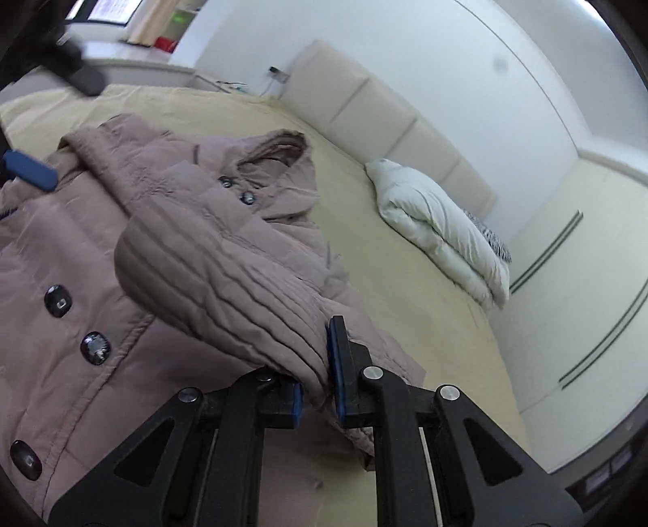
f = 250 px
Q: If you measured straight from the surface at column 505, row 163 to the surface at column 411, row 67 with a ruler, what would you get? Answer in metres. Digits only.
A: 1.02
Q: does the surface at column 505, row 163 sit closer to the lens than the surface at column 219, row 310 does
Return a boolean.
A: false
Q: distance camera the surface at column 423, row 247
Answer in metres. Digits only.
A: 0.91
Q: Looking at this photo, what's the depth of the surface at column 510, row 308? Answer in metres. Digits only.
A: 1.38
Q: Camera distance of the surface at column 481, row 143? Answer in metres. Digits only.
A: 1.42
